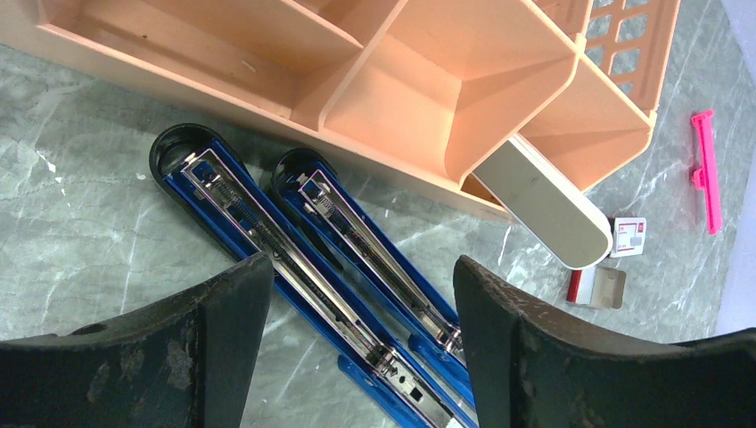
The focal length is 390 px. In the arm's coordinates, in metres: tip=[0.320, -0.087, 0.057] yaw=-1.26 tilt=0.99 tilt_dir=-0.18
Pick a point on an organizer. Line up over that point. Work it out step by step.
Organizer: at (402, 84)
Where the gripper would land: (320, 250)
Gap right in the picture ≈ 0.036 m
Gap up in the picture ≈ 0.079 m
Picture right, in the arm's axes = (cos(yaw), sin(yaw)) = (cos(-1.26), sin(-1.26)) = (0.306, -0.952)
Picture up, in the arm's axes = (-sin(yaw), cos(yaw)) = (0.952, 0.306)
Move = gap right × picture right + gap up × picture up = 0.036 × (0.306, -0.952) + 0.079 × (0.952, 0.306) = (0.086, -0.010) m
Target = tip + move = (0.320, -0.087) + (0.086, -0.010) = (0.406, -0.097) m
Distance to move = √(0.086² + (-0.010)²) = 0.087 m
Lined up to begin with (within 0.02 m)? 0.087 ≥ 0.02, so no
